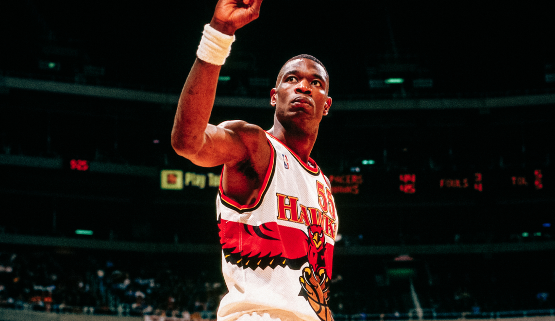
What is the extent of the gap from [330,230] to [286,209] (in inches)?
16.5

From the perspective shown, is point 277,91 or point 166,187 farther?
point 166,187

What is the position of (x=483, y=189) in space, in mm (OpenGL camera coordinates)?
(7511, -1070, -24669)

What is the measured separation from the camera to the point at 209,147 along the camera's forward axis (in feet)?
8.62

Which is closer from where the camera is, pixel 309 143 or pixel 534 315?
pixel 309 143

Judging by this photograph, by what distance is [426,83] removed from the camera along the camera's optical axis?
29552 mm

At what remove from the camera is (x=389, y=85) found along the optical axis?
29648 millimetres

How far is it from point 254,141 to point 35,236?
24346 millimetres

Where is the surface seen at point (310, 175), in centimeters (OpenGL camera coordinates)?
(16, -7, -325)

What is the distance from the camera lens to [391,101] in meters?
28.0

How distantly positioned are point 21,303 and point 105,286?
3.28m

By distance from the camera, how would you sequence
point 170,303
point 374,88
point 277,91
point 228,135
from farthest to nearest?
point 374,88 → point 170,303 → point 277,91 → point 228,135

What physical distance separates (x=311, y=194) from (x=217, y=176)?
2379 cm

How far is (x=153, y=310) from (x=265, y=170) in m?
21.2

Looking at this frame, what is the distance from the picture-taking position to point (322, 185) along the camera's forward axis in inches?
132

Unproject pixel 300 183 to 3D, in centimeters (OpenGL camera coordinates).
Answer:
(10, -11, -312)

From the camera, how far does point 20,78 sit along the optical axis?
85.5 ft

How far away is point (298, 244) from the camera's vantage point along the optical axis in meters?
2.95

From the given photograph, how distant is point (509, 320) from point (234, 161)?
2310 cm

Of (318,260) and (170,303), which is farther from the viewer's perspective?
(170,303)

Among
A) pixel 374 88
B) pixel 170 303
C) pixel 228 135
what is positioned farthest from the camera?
pixel 374 88

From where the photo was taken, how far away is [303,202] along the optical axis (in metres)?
3.06

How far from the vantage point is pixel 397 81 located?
29.4 m
